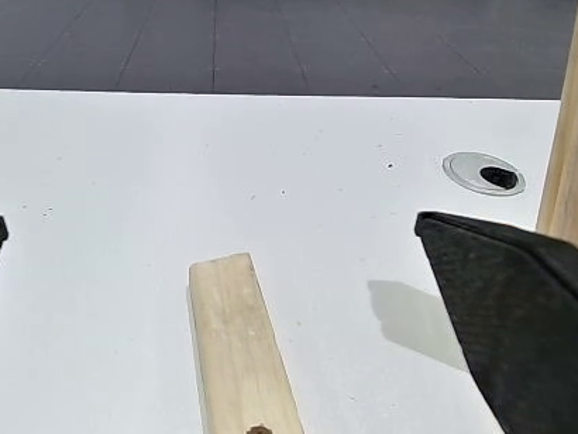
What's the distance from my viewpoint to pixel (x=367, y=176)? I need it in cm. around 37.4 cm
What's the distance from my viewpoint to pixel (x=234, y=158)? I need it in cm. around 37.4 cm
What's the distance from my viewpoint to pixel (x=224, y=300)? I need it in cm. around 22.7 cm
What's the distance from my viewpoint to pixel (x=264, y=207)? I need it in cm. around 32.7 cm
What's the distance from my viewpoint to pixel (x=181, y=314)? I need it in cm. around 23.5 cm
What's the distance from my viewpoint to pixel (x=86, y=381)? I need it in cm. around 19.9 cm
